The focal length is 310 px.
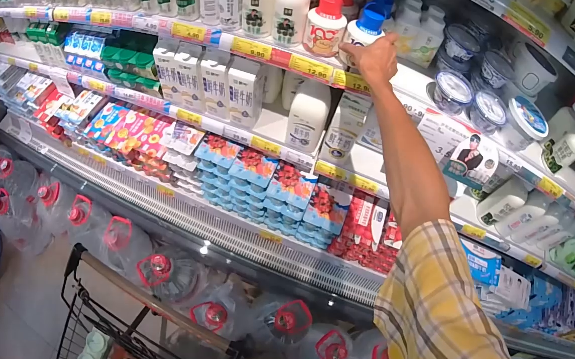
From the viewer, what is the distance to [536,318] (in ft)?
3.35

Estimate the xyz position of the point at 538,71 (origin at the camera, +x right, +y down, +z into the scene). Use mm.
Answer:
(567, -252, 489)

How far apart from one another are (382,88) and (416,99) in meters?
0.19

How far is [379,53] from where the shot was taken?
0.49 m

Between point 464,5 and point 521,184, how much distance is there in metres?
0.52

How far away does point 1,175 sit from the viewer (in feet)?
3.62

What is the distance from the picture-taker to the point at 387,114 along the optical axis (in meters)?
0.42

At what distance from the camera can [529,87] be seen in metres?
0.53

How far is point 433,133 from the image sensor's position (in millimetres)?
609

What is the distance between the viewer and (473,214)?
882mm

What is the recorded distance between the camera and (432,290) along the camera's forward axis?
0.786ft

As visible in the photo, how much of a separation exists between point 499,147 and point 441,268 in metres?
0.50

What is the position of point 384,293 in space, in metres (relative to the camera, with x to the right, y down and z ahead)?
(0.109, 0.125, 0.316)

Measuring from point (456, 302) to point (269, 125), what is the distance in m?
0.75

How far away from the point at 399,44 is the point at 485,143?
28.1cm

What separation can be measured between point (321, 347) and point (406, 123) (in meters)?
0.91

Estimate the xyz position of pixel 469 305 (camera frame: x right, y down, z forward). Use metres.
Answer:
(0.157, 0.104, 0.213)

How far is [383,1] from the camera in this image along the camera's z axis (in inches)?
20.77
